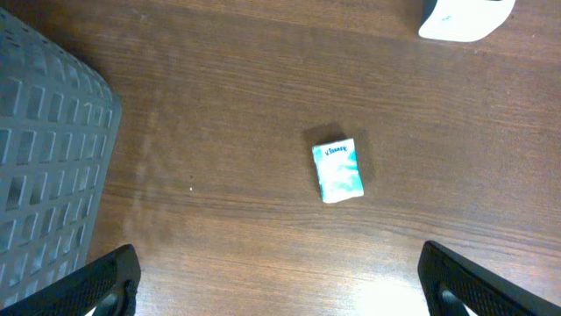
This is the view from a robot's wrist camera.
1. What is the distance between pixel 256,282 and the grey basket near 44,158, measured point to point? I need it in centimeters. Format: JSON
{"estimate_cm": 28.3}
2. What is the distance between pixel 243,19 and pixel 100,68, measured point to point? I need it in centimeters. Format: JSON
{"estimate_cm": 20.6}
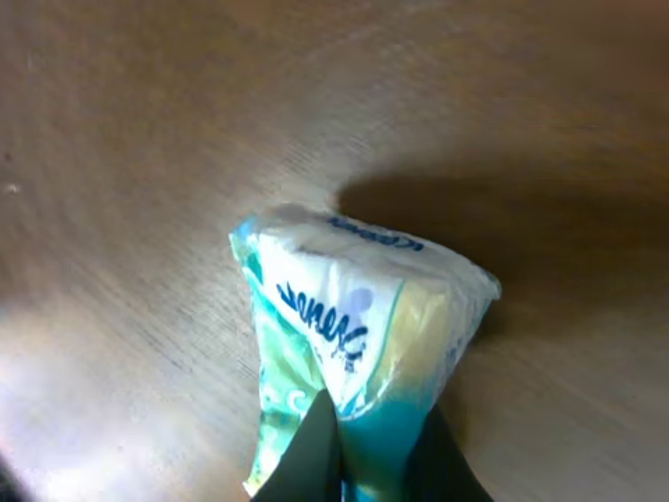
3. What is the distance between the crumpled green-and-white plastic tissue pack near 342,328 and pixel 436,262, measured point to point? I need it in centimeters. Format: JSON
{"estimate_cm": 1.7}
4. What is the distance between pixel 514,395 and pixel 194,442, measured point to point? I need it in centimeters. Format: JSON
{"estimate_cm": 14.7}
